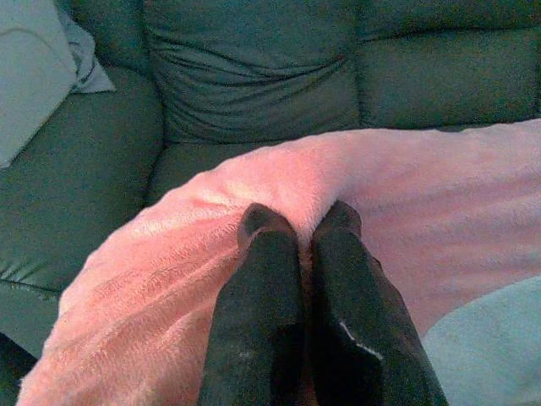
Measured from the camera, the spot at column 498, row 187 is 12 centimetres away.
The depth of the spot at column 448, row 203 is 12 centimetres.
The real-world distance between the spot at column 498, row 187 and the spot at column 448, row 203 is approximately 2 centimetres.
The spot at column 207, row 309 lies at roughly 9 centimetres from the camera.
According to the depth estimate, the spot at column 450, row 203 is 12 centimetres from the camera.
